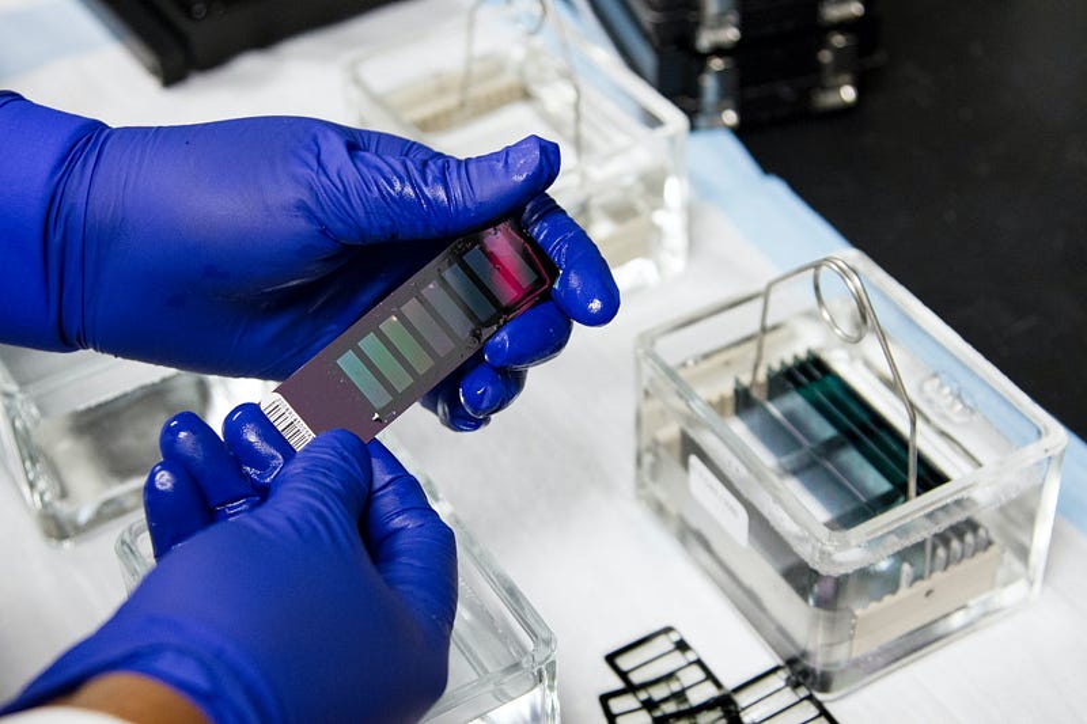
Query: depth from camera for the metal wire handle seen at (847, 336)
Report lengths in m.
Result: 0.669 m
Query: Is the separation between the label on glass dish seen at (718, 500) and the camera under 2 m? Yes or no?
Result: yes
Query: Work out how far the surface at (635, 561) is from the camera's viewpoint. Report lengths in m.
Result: 0.712 m
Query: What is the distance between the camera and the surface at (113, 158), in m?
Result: 0.681 m
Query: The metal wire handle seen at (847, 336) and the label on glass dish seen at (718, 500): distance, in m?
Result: 0.065 m
